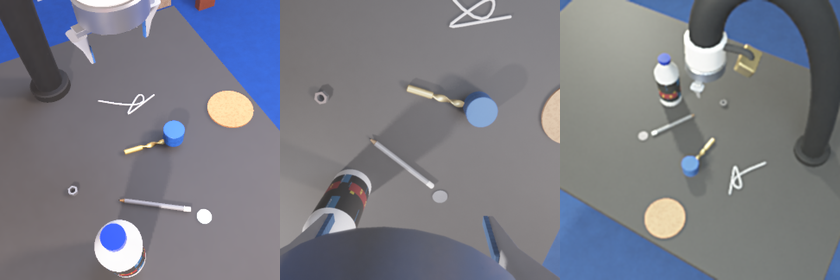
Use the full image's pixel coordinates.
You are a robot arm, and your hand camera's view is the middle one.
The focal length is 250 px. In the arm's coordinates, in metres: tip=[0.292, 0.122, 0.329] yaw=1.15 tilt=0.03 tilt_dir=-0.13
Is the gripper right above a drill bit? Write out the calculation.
Drill bit: at (432, 95)
Spot straight below the gripper: (422, 93)
Offset right in the image ≈ 0.013 m
Offset up in the image ≈ -0.003 m
Image right, in the arm's axes = (cos(yaw), sin(yaw)) = (cos(1.15), sin(1.15)) = (0.408, 0.913)
Image up, in the arm's axes = (-sin(yaw), cos(yaw)) = (-0.913, 0.408)
Move = offset right * image right + offset up * image up = 0.013 * (0.408, 0.913) + (-0.003) * (-0.913, 0.408) = (0.008, 0.011) m
Goal = tip + move = (0.292, 0.122) + (0.008, 0.011) = (0.300, 0.133) m
Length of the move = sqrt(0.008^2 + 0.011^2) = 0.014 m
Lined up (within 0.02 m)? 0.014 < 0.02, so yes
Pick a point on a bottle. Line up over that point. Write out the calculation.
Bottle: at (343, 201)
Spot straight below the gripper: (422, 93)
Offset right in the image ≈ -0.103 m
Offset up in the image ≈ -0.129 m
Image right, in the arm's axes = (cos(yaw), sin(yaw)) = (cos(1.15), sin(1.15)) = (0.408, 0.913)
Image up, in the arm's axes = (-sin(yaw), cos(yaw)) = (-0.913, 0.408)
Move = offset right * image right + offset up * image up = -0.103 * (0.408, 0.913) + (-0.129) * (-0.913, 0.408) = (0.076, -0.147) m
Goal = tip + move = (0.292, 0.122) + (0.076, -0.147) = (0.368, -0.025) m
Length of the move = sqrt(0.076^2 + (-0.147)^2) = 0.165 m
Lined up to begin with (within 0.02 m)? 0.165 >= 0.02, so no
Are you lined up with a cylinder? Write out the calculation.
Cylinder: at (480, 109)
Spot straight below the gripper: (422, 93)
Offset right in the image ≈ 0.076 m
Offset up in the image ≈ -0.014 m
Image right, in the arm's axes = (cos(yaw), sin(yaw)) = (cos(1.15), sin(1.15)) = (0.408, 0.913)
Image up, in the arm's axes = (-sin(yaw), cos(yaw)) = (-0.913, 0.408)
Move = offset right * image right + offset up * image up = 0.076 * (0.408, 0.913) + (-0.014) * (-0.913, 0.408) = (0.044, 0.064) m
Goal = tip + move = (0.292, 0.122) + (0.044, 0.064) = (0.336, 0.186) m
Length of the move = sqrt(0.044^2 + 0.064^2) = 0.078 m
Lined up (within 0.02 m)? 0.078 >= 0.02, so no
